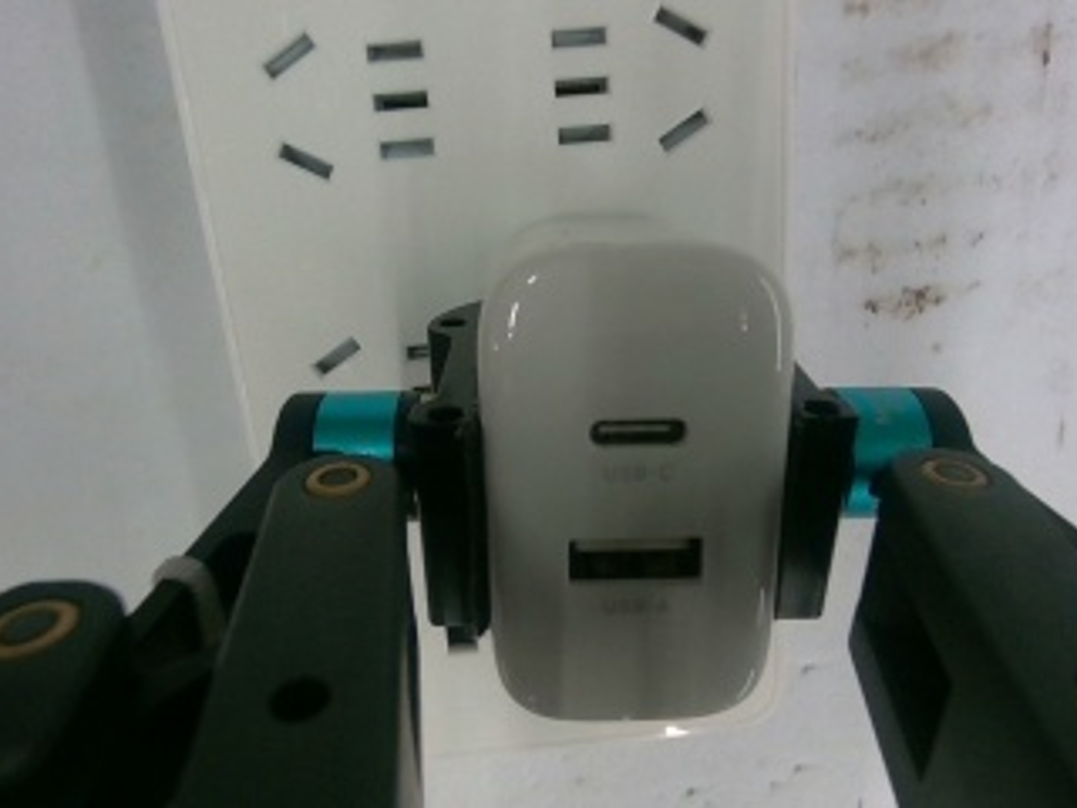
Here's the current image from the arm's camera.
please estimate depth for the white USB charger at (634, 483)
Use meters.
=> 0.077 m
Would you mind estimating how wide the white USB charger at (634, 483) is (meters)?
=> 0.031 m
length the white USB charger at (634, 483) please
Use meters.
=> 0.054 m
